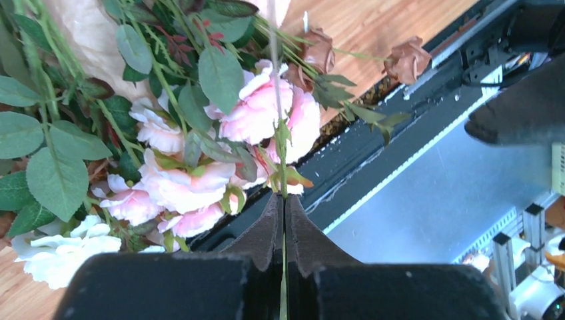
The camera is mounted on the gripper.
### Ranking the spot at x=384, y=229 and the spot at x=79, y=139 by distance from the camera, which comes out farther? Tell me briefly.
Looks like the spot at x=384, y=229.

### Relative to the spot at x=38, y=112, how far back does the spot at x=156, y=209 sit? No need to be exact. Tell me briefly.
By about 5cm.

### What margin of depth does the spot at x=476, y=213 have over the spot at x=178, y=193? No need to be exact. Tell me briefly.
Looks like 37cm.

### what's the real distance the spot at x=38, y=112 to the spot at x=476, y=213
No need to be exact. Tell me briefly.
About 71cm.

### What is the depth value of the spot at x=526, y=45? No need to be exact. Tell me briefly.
It's about 41cm away.

